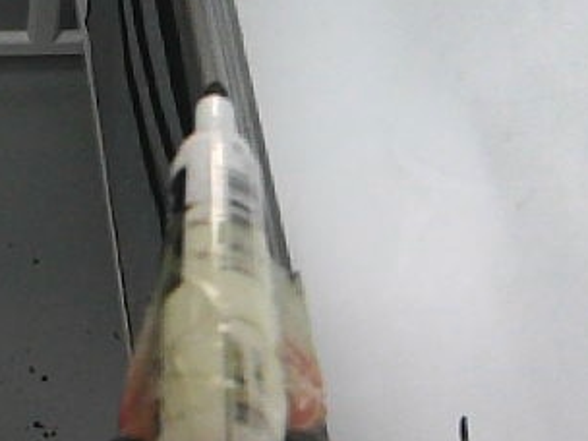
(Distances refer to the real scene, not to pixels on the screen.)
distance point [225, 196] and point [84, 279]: 1048 millimetres.
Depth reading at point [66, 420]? 1079 millimetres.
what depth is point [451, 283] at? 266 millimetres.
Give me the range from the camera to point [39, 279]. 1139 millimetres.
